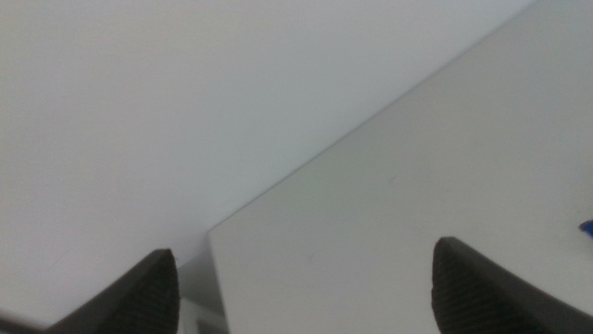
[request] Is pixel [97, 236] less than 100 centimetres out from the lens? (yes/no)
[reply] yes
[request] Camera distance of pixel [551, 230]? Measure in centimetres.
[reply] 42.8 centimetres
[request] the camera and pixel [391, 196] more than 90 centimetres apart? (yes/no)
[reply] no
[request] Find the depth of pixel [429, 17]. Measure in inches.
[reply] 22.2 inches
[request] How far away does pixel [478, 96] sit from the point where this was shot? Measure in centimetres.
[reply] 57.0 centimetres
